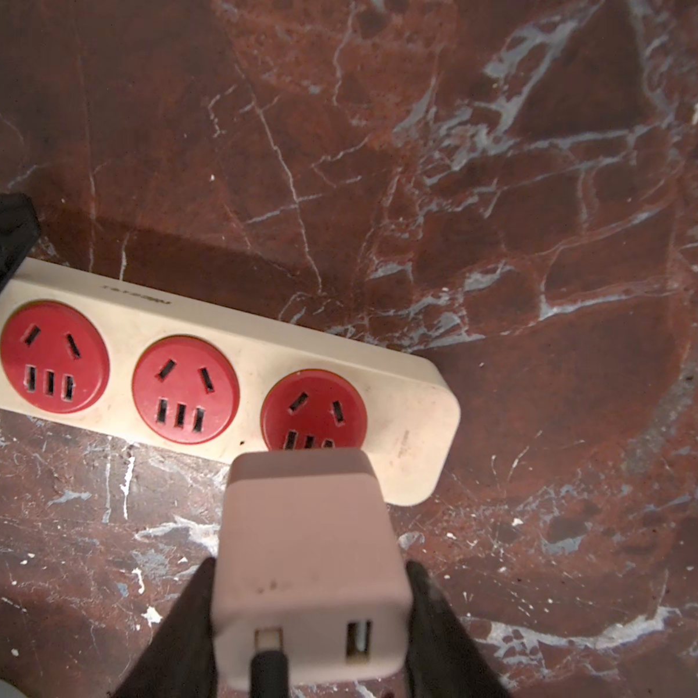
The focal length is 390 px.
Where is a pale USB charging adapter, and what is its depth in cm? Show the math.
Location: (310, 590)
Endpoints: (214, 574), (401, 558)
Size in the image = √((401 − 214)² + (574 − 558)²) = 188 px
Real size ≈ 3.9 cm
Depth = focal length × real size ÷ size in the image = 390 × 3.9 ÷ 188 = 8.1 cm
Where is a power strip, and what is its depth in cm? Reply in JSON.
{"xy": [411, 405], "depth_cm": 13.3}
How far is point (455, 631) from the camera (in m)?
0.071
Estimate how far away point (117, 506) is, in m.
0.183
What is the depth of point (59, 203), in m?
0.147
